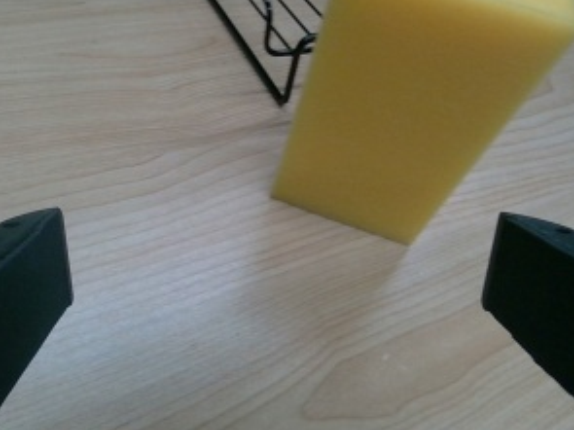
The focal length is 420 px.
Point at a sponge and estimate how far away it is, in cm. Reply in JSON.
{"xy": [421, 98], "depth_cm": 14.2}
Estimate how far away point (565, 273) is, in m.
0.072
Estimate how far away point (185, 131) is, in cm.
22.2
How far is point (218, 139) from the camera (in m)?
0.222
